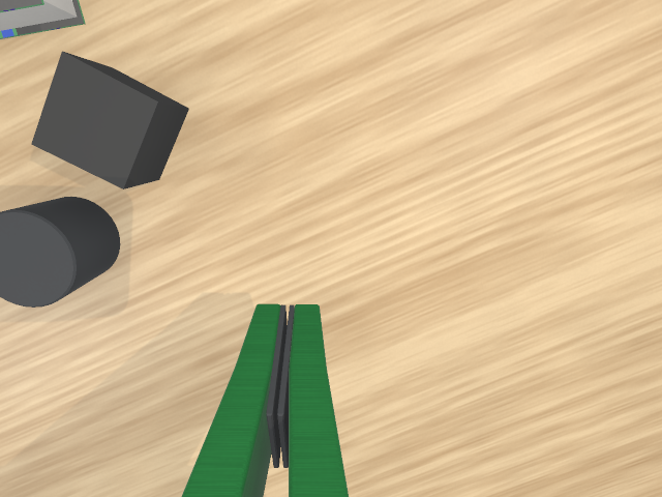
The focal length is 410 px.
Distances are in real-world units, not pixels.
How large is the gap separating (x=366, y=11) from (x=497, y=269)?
100mm

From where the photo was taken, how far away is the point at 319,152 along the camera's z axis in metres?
0.140

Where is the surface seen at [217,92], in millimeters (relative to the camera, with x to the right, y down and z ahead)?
(-37, -51, 135)

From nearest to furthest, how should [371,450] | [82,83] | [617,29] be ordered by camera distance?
[82,83], [617,29], [371,450]

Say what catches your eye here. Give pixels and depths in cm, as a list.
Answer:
- cube (108, 122): 11.1 cm
- cylinder (54, 250): 11.9 cm

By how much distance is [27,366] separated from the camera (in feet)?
0.524

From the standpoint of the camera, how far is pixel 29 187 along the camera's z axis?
14.2 centimetres

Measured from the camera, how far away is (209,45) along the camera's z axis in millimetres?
131

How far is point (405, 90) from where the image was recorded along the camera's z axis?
13.6cm

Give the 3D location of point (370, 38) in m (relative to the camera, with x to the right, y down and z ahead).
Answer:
(0.013, -0.067, 0.131)

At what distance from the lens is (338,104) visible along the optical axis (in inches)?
5.37

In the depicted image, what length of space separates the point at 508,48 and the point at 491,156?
3.5cm

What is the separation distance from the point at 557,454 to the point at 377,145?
15.2cm

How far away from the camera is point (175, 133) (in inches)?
5.29

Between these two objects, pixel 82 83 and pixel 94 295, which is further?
pixel 94 295

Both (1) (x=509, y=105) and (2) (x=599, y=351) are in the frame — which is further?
(2) (x=599, y=351)

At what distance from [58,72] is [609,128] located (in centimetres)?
17.1

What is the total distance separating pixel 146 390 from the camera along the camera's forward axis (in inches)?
6.44
